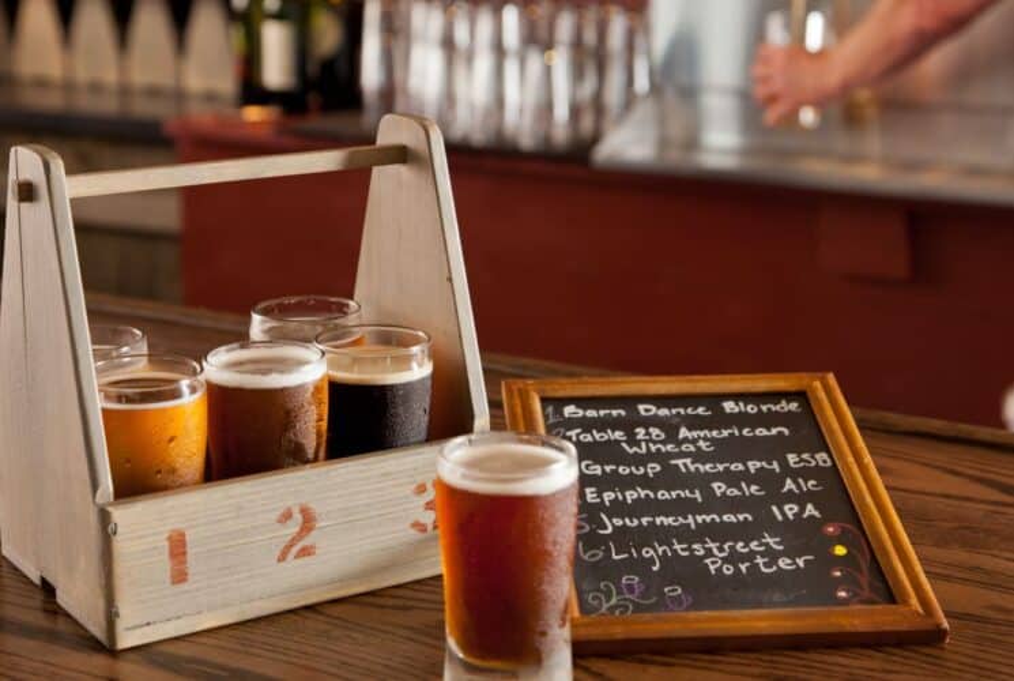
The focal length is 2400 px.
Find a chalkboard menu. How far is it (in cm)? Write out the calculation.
Location: (728, 514)
Edges: (508, 420), (945, 624)
Apparent span = sqrt((945 - 508)**2 + (624 - 420)**2) = 482 px
Physical span ~ 25.6 cm
Depth = focal length * physical span / apparent span = 2400 * 25.6 / 482 = 127.5 cm
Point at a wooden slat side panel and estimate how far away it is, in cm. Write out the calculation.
Location: (60, 401)
Edges: (40, 147), (89, 629)
Apparent span = sqrt((89 - 40)**2 + (629 - 147)**2) = 484 px
Physical span ~ 23.6 cm
Depth = focal length * physical span / apparent span = 2400 * 23.6 / 484 = 117.0 cm
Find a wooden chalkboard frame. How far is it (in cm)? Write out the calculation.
Location: (764, 623)
Edges: (502, 390), (947, 631)
Apparent span = sqrt((947 - 502)**2 + (631 - 390)**2) = 506 px
Physical span ~ 25.0 cm
Depth = focal length * physical span / apparent span = 2400 * 25.0 / 506 = 118.6 cm
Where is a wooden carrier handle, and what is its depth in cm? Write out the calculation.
Location: (233, 169)
Edges: (67, 188), (407, 153)
Apparent span = sqrt((407 - 67)**2 + (188 - 153)**2) = 342 px
Physical span ~ 17.6 cm
Depth = focal length * physical span / apparent span = 2400 * 17.6 / 342 = 123.5 cm
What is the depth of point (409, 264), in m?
1.30
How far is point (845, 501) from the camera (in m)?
1.28
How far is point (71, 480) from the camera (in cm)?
116.9
